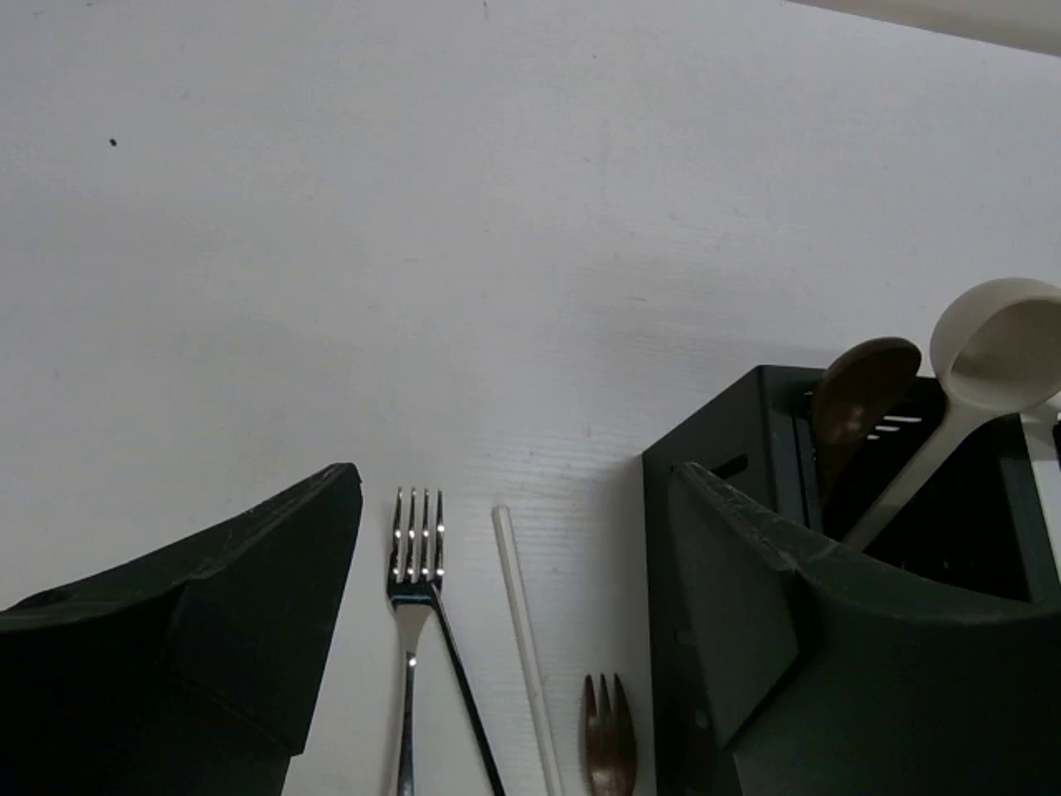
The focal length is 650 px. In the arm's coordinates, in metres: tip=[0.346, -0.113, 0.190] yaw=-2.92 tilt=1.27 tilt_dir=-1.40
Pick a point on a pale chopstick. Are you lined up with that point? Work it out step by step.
Pale chopstick: pixel (503, 518)
Going straight down, the gripper lands at: (456, 574)
Offset right in the image: about 0.021 m
Offset up in the image: about 0.027 m
Image right, in the arm's axes = (cos(yaw), sin(yaw)) = (cos(-2.92), sin(-2.92)) = (-0.976, -0.220)
Image up, in the arm's axes = (-sin(yaw), cos(yaw)) = (0.220, -0.976)
Move = offset right * image right + offset up * image up = 0.021 * (-0.976, -0.220) + 0.027 * (0.220, -0.976) = (-0.015, -0.031) m
Goal = tip + move = (0.346, -0.113) + (-0.015, -0.031) = (0.331, -0.144) m
Length of the move = sqrt((-0.015)^2 + (-0.031)^2) = 0.034 m
Lined up (within 0.02 m)? 0.034 >= 0.02, so no
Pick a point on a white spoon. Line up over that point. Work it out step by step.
White spoon: pixel (997, 339)
Going straight down, the gripper lands at: (456, 574)
Offset right in the image: about 0.166 m
Offset up in the image: about 0.060 m
Image right, in the arm's axes = (cos(yaw), sin(yaw)) = (cos(-2.92), sin(-2.92)) = (-0.976, -0.220)
Image up, in the arm's axes = (-sin(yaw), cos(yaw)) = (0.220, -0.976)
Move = offset right * image right + offset up * image up = 0.166 * (-0.976, -0.220) + 0.060 * (0.220, -0.976) = (-0.149, -0.095) m
Goal = tip + move = (0.346, -0.113) + (-0.149, -0.095) = (0.197, -0.208) m
Length of the move = sqrt((-0.149)^2 + (-0.095)^2) = 0.177 m
Already lined up (within 0.02 m)? 0.177 >= 0.02, so no
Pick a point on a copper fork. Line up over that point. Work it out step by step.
Copper fork: pixel (609, 728)
Going straight down, the gripper lands at: (456, 574)
Offset right in the image: about 0.074 m
Offset up in the image: about -0.069 m
Image right, in the arm's axes = (cos(yaw), sin(yaw)) = (cos(-2.92), sin(-2.92)) = (-0.976, -0.220)
Image up, in the arm's axes = (-sin(yaw), cos(yaw)) = (0.220, -0.976)
Move = offset right * image right + offset up * image up = 0.074 * (-0.976, -0.220) + (-0.069) * (0.220, -0.976) = (-0.087, 0.051) m
Goal = tip + move = (0.346, -0.113) + (-0.087, 0.051) = (0.259, -0.062) m
Length of the move = sqrt((-0.087)^2 + 0.051^2) = 0.101 m
Already lined up (within 0.02 m)? 0.101 >= 0.02, so no
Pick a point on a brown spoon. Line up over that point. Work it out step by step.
Brown spoon: pixel (871, 377)
Going straight down, the gripper lands at: (456, 574)
Offset right in the image: about 0.122 m
Offset up in the image: about 0.045 m
Image right, in the arm's axes = (cos(yaw), sin(yaw)) = (cos(-2.92), sin(-2.92)) = (-0.976, -0.220)
Image up, in the arm's axes = (-sin(yaw), cos(yaw)) = (0.220, -0.976)
Move = offset right * image right + offset up * image up = 0.122 * (-0.976, -0.220) + 0.045 * (0.220, -0.976) = (-0.109, -0.071) m
Goal = tip + move = (0.346, -0.113) + (-0.109, -0.071) = (0.237, -0.184) m
Length of the move = sqrt((-0.109)^2 + (-0.071)^2) = 0.130 m
Already lined up (within 0.02 m)? 0.130 >= 0.02, so no
